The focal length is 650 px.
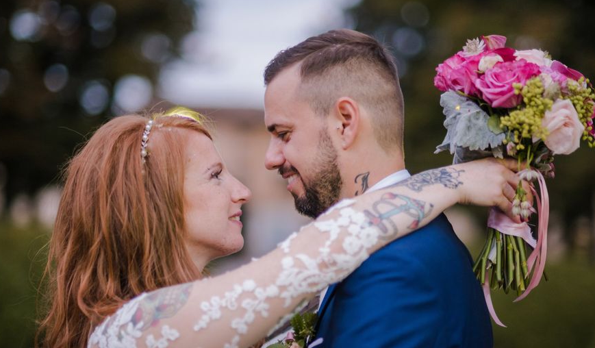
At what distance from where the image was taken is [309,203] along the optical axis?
3.26 metres

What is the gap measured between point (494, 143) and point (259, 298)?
121 cm

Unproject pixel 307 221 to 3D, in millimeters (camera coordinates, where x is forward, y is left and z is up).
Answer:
(31180, -458, -2273)

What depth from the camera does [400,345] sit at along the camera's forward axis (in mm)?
2498

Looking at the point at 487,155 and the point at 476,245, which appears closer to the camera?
the point at 487,155

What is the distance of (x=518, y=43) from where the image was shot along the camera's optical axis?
728 inches

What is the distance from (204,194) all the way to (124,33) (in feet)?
71.6

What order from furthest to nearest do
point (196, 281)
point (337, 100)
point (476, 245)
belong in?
1. point (476, 245)
2. point (337, 100)
3. point (196, 281)

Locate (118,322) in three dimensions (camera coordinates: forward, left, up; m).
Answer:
(2.63, 0.72, -0.60)

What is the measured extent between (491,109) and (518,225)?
55 cm

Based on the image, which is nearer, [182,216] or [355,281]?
[355,281]

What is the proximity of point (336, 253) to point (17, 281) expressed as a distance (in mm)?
9451

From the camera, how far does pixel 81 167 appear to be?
321 cm

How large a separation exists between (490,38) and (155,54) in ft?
73.5

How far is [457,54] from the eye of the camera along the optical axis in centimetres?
314

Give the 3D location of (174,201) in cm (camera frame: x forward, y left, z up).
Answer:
(316, 60, -13)

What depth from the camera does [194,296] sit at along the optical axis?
2514 millimetres

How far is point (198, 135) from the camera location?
3400mm

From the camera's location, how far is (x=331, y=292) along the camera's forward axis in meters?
2.96

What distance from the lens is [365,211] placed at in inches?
102

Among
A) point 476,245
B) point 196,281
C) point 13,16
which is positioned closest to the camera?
point 196,281

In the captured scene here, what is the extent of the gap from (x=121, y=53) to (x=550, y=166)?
21.7 metres

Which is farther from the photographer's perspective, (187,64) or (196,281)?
(187,64)
